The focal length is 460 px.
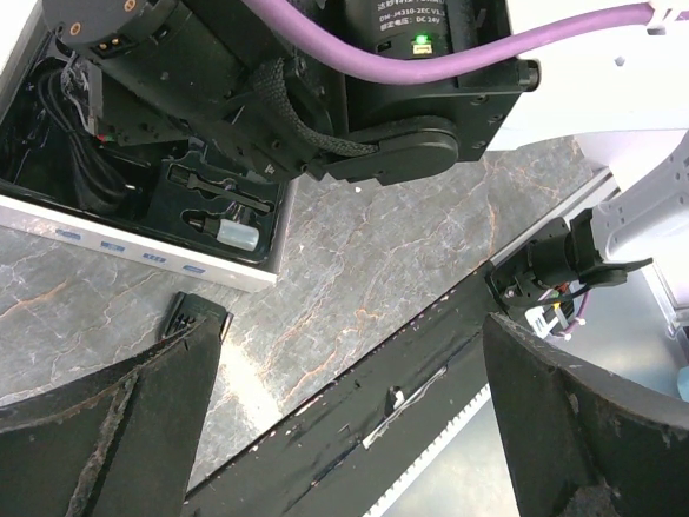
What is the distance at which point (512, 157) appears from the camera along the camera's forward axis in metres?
0.658

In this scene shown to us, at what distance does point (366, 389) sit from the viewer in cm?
45.1

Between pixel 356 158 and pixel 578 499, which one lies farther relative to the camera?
pixel 356 158

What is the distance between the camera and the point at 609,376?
0.091 metres

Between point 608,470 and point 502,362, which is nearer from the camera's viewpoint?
point 608,470

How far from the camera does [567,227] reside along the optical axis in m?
0.656

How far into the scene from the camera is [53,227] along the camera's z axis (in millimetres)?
313

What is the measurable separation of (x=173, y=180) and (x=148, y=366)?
0.901ft

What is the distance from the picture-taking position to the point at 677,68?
0.577 ft

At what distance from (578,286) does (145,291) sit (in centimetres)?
54.6

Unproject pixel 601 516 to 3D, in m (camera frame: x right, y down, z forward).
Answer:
(0.043, 0.044, 0.076)

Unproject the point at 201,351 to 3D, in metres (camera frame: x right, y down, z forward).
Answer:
(-0.040, 0.026, 0.131)

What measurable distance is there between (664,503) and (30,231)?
15.12 inches

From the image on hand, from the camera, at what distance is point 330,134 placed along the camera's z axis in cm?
18.8

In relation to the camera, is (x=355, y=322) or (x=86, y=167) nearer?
(x=86, y=167)

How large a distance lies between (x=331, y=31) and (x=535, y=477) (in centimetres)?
18.2

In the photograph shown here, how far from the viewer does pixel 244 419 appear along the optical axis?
0.386 meters

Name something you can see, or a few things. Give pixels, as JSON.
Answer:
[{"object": "black cable", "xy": [78, 156]}]
